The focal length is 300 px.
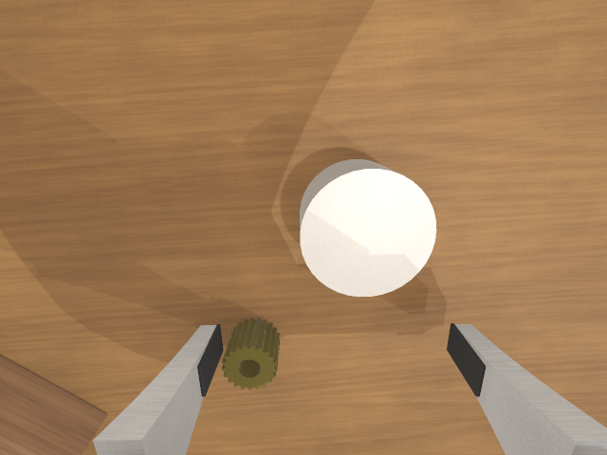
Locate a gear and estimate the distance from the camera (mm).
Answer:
(255, 347), 126 mm

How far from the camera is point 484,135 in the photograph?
0.386ft

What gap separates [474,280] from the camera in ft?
0.452

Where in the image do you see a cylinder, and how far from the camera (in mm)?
(365,228), 100 mm

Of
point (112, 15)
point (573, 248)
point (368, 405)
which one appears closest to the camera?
point (112, 15)

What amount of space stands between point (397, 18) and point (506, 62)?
0.043 m

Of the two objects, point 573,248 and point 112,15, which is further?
point 573,248

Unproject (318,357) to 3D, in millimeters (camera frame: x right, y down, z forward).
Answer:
(7, 65, 151)

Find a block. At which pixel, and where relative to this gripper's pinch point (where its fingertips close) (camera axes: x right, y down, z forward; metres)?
(42,415), offset (-0.135, 0.040, 0.009)

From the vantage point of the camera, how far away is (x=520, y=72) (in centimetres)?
11.1

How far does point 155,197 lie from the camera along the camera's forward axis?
0.406 feet

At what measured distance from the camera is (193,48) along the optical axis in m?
0.107

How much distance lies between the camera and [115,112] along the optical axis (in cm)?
11.3

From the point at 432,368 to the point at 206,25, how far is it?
0.179 m

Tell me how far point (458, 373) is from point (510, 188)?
0.316 ft

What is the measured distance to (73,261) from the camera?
132 mm

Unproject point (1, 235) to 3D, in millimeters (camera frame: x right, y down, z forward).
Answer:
(-128, 3, 128)

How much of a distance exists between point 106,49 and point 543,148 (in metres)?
0.168

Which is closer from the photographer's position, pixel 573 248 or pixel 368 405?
pixel 573 248

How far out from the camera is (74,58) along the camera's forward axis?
0.352ft
